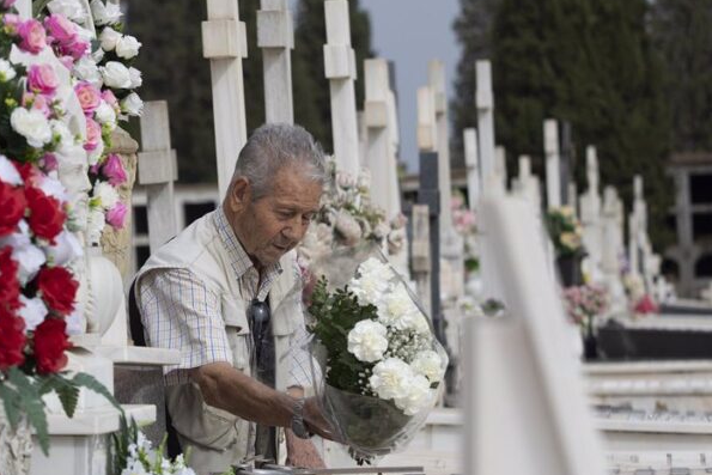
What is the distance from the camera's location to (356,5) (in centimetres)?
4738

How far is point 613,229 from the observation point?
27180mm

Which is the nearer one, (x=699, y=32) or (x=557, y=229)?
(x=557, y=229)

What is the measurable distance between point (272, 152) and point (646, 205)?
133 feet

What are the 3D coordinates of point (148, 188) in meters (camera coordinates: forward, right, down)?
(8.02, -0.82, -0.19)

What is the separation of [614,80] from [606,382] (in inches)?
1259

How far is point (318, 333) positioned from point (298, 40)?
4041cm

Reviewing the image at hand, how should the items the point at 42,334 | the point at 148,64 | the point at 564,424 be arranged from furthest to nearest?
the point at 148,64 → the point at 42,334 → the point at 564,424

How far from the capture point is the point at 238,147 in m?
7.00

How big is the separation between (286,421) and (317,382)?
14cm

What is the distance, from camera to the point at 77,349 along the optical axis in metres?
4.40

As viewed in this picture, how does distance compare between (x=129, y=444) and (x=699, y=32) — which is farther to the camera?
(x=699, y=32)

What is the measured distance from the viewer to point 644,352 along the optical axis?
2125 centimetres

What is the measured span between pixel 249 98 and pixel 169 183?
29.9 m

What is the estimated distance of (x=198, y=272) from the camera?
225 inches

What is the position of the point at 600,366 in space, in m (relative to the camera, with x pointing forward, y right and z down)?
(14.99, 1.77, 0.94)

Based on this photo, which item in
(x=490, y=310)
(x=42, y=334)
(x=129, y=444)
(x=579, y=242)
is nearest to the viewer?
(x=42, y=334)

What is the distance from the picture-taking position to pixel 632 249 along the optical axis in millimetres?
32338

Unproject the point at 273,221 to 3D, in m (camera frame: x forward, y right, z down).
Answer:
(5.79, -0.23, -0.04)

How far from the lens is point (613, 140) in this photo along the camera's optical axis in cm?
4435

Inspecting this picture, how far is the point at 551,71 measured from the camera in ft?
144

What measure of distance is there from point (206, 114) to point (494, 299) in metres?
27.4

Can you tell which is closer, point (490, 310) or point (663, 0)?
point (490, 310)
